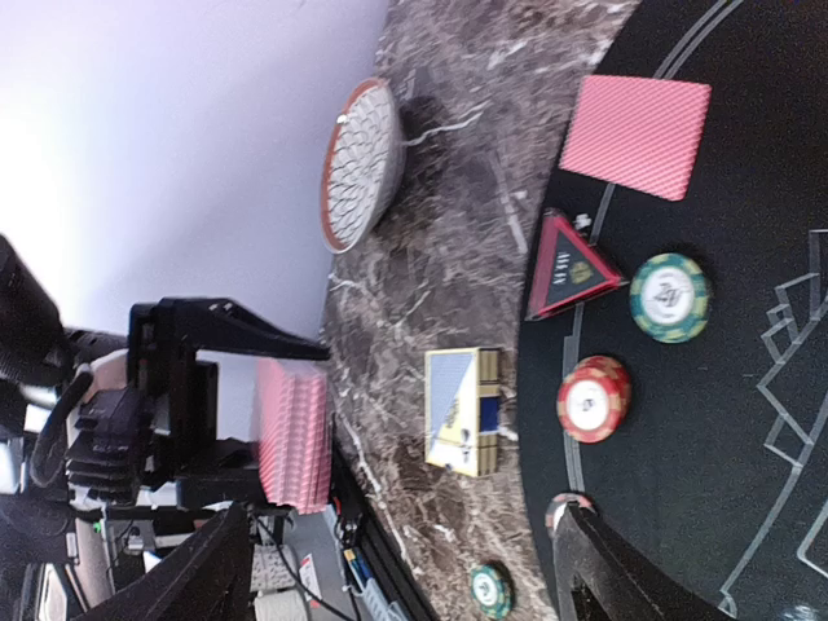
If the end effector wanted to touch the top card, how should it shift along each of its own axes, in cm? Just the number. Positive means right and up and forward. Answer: [12.6, 8.9, 16.5]
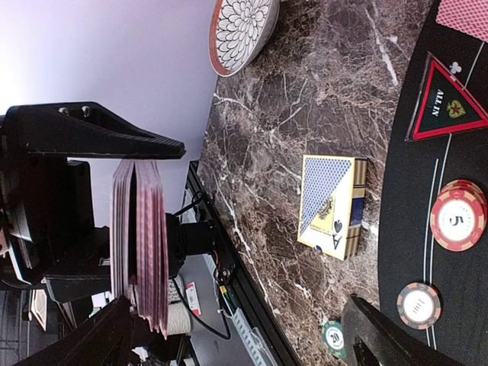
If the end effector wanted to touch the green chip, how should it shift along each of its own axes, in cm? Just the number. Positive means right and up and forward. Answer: [9.8, -15.2, 7.3]
